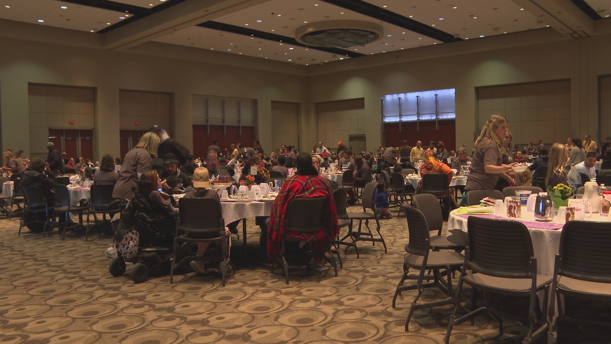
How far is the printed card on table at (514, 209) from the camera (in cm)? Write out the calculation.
Opposite edges: (513, 199), (513, 218)
True span ~ 15.1 cm
Apparent span = 218 - 199 = 19 px
Focal length ~ 490 px
Distance = focal length * true span / apparent span = 490 * 15.1 / 19 = 389.4 cm
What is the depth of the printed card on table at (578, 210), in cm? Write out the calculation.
Opposite edges: (576, 198), (576, 219)
True span ~ 15.7 cm
Apparent span = 219 - 198 = 21 px
Distance = focal length * true span / apparent span = 490 * 15.7 / 21 = 366.3 cm
